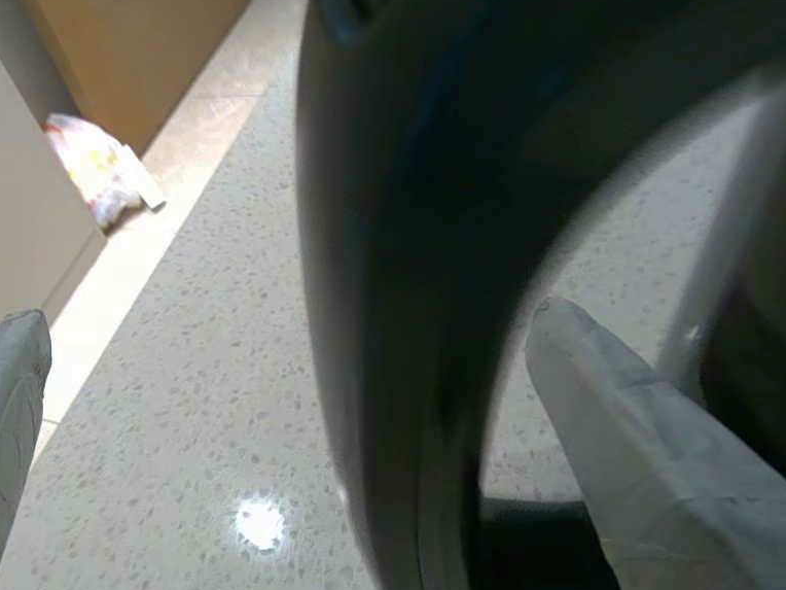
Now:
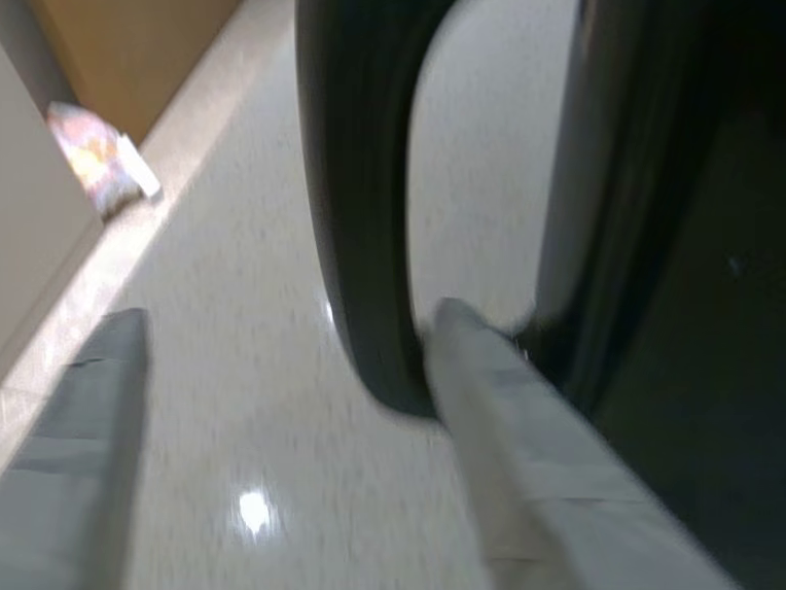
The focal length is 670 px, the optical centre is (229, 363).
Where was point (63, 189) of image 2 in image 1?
[60, 203]
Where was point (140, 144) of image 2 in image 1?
[142, 155]
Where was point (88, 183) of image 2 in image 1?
[89, 196]
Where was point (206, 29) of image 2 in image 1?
[210, 35]
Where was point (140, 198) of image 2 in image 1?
[143, 210]
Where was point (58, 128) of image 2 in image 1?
[57, 139]
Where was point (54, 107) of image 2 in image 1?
[52, 118]
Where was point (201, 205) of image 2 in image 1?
[189, 254]
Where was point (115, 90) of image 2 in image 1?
[116, 99]
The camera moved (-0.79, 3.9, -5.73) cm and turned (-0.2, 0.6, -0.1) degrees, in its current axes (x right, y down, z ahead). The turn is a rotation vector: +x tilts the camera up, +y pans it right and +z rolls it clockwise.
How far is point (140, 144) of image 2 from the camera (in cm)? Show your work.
In image 1: (142, 155)
Lens distortion: small
With the camera's turn undone = (142, 155) rotated by (0.2, -0.6, 0.1) degrees = (135, 152)
Shift in y = 152 - 144 = 8 px, too small to triangulate
Estimated depth ≈ 215.9 cm
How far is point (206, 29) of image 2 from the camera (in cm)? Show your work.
In image 1: (210, 35)
Lens distortion: small
With the camera's turn undone = (210, 35) rotated by (0.2, -0.6, 0.1) degrees = (204, 32)
Shift in y = 32 - 29 = 3 px, too small to triangulate
Estimated depth ≈ 246.6 cm
